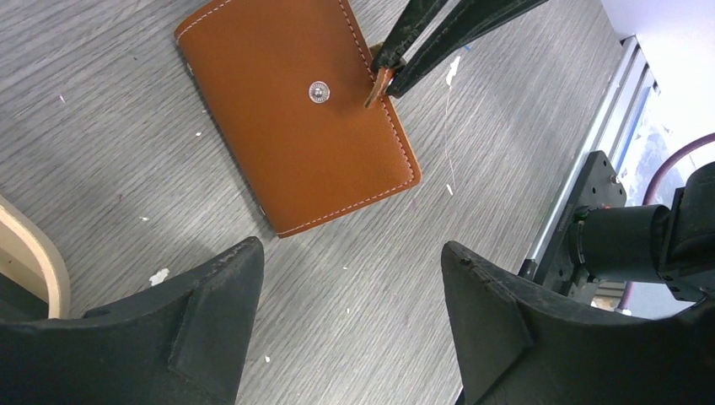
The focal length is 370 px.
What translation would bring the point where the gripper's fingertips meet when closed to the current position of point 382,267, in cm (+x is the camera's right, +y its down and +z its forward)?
(1.7, 1.9, 6.9)

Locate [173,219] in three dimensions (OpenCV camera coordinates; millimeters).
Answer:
(-81, 7, 160)

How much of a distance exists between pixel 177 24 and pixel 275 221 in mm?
103

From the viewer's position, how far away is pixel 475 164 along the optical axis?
27.3 cm

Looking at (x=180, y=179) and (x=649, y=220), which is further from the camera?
(x=649, y=220)

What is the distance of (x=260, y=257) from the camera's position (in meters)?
0.147

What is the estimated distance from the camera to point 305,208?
0.166 metres

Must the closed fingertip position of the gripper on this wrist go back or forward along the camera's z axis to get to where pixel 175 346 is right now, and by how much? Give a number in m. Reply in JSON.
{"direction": "back", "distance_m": 0.072}

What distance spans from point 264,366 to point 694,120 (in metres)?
0.623

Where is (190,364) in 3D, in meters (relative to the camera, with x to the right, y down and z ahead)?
(-0.039, 0.037, 0.084)

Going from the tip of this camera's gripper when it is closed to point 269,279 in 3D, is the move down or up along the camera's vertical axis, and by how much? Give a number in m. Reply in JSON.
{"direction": "down", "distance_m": 0.019}

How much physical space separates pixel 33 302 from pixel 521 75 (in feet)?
1.151

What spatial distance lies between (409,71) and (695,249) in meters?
0.243

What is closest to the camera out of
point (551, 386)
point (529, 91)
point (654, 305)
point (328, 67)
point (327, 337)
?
point (551, 386)

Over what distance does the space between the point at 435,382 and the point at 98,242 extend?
202mm

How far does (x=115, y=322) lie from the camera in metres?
0.064

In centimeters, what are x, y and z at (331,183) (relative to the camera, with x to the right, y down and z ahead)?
(-1.1, -0.9, 16.0)

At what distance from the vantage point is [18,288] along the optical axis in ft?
0.396

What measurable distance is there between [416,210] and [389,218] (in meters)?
0.023

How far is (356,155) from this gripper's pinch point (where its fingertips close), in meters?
0.039

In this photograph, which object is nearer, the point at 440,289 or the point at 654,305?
the point at 440,289

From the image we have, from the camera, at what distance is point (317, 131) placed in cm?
15.5

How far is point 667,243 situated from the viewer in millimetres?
259

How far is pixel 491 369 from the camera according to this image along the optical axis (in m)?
0.094

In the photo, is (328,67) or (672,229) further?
(672,229)

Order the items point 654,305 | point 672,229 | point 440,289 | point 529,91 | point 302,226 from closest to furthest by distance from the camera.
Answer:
point 302,226 < point 440,289 < point 672,229 < point 529,91 < point 654,305

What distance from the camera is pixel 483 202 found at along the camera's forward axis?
273 millimetres
